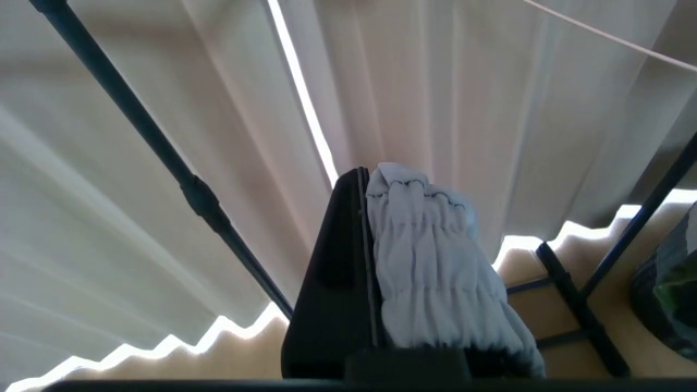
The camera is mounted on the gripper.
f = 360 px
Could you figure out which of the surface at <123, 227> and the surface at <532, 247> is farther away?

the surface at <532, 247>

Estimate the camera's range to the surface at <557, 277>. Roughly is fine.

106cm

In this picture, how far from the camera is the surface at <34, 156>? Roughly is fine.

56cm

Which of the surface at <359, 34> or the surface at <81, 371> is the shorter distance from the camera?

the surface at <359, 34>

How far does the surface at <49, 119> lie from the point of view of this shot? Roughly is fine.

51cm

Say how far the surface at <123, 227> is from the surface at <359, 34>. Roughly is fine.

58cm

